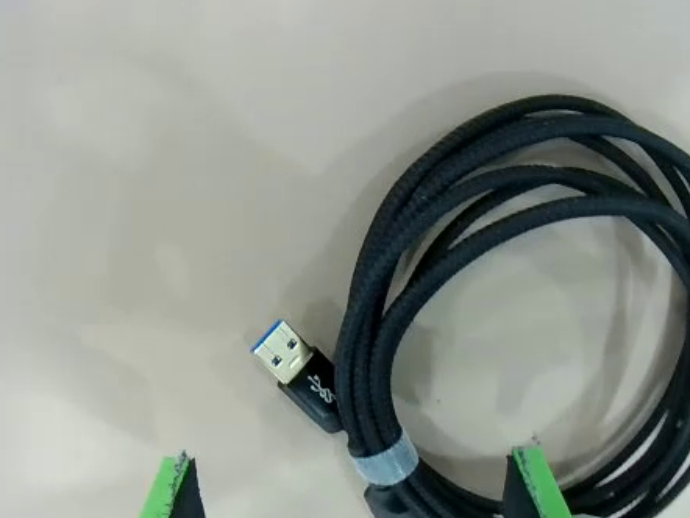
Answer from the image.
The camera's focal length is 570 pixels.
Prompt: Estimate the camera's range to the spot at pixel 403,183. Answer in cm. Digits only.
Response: 13.8

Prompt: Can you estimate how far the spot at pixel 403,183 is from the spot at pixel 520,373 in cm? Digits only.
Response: 7.2

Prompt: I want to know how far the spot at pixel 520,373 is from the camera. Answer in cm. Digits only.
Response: 16.6

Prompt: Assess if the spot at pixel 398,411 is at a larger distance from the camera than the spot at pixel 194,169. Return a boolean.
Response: True

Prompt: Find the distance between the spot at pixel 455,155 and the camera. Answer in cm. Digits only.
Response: 13.6

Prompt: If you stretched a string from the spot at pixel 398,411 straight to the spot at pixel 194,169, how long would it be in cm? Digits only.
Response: 9.1

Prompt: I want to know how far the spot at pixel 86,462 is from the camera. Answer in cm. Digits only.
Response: 15.6

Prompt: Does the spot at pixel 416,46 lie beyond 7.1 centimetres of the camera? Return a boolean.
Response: True

